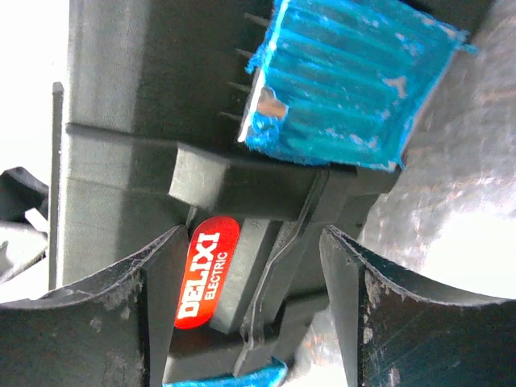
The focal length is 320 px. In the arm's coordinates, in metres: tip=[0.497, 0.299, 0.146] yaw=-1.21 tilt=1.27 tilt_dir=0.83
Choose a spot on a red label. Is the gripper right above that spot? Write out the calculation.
Red label: at (215, 238)
Where the gripper would land: (275, 232)
Error right in the picture ≈ -0.016 m
Error up in the picture ≈ -0.003 m
Picture right, in the arm's axes = (cos(yaw), sin(yaw)) = (cos(-1.21), sin(-1.21)) = (0.353, -0.936)
Picture up, in the arm's axes = (-sin(yaw), cos(yaw)) = (0.936, 0.353)
Move = error right × picture right + error up × picture up = -0.016 × (0.353, -0.936) + (-0.003) × (0.936, 0.353) = (-0.008, 0.014) m
Target = tip + move = (0.497, 0.299) + (-0.008, 0.014) = (0.489, 0.313) m
Length of the move = √((-0.008)² + 0.014²) = 0.016 m
Lined up (within 0.02 m)? 0.016 < 0.02, so yes
